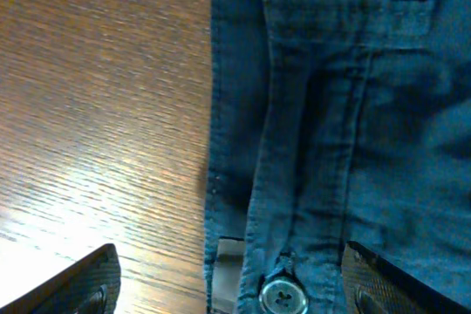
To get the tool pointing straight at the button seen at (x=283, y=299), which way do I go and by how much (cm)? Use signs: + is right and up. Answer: [+2.2, -3.5]
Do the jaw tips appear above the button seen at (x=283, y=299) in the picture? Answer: yes
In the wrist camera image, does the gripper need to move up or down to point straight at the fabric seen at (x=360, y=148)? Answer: up
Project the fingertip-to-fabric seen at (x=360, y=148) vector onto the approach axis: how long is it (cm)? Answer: 2.4
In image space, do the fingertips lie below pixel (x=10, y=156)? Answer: yes
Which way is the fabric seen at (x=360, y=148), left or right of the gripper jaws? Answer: right
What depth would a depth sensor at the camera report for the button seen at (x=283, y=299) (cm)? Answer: 12.0
